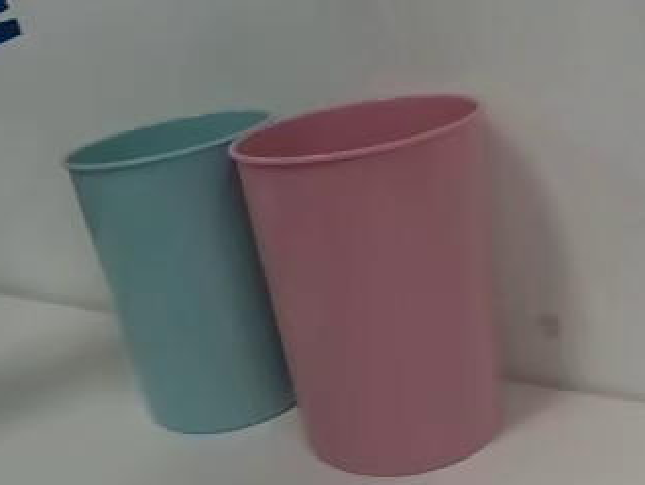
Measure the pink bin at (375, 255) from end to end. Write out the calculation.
Actual size ≈ 26.9 cm
Edges: (348, 104), (445, 462)
Apparent size = √((445 - 348)² + (462 - 104)²) = 371 px
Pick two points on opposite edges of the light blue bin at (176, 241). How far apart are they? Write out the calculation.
Actual size ≈ 26.9 cm
Edges: (164, 123), (212, 431)
Apparent size = √((212 - 164)² + (431 - 123)²) = 312 px
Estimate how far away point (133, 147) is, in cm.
68.3
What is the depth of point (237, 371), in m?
0.622
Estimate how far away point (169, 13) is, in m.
0.674
